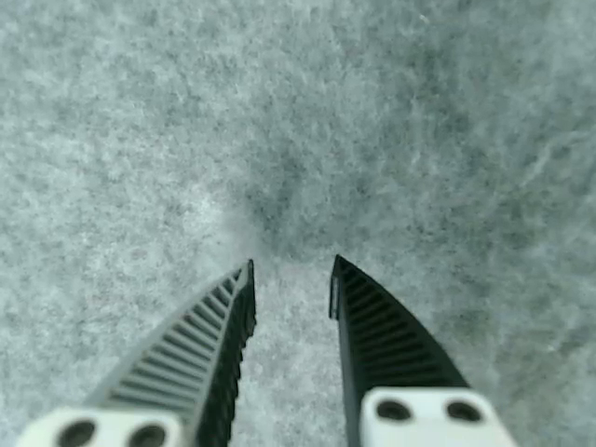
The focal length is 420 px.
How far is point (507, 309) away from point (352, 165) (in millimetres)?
67

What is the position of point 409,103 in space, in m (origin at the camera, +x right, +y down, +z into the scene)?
(0.032, -0.030, 0.112)

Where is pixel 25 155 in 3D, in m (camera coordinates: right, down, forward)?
(-0.068, -0.016, 0.110)

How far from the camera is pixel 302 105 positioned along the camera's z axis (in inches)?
4.37

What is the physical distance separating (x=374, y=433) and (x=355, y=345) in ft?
0.08

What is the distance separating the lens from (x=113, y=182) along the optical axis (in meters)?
0.11

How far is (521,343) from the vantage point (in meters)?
0.14

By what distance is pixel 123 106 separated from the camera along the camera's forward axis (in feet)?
0.35

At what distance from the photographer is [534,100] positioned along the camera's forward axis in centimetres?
11.3

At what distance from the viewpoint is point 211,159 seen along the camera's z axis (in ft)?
0.37

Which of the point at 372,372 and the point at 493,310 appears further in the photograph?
the point at 493,310

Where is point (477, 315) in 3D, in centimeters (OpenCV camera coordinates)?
(5.8, 3.0, 13.2)

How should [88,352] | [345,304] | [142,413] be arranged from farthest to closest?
[88,352], [345,304], [142,413]

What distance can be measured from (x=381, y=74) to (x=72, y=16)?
0.252 ft

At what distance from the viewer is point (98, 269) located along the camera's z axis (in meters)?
0.12

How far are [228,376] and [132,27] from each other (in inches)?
3.35

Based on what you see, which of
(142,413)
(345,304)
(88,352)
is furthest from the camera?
(88,352)

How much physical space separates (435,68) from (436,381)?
7.6cm

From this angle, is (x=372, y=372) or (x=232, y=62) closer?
(x=372, y=372)

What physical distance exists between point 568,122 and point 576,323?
2.48 inches

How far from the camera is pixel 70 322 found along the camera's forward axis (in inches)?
5.01

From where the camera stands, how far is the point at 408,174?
117 millimetres

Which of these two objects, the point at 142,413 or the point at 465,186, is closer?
the point at 142,413
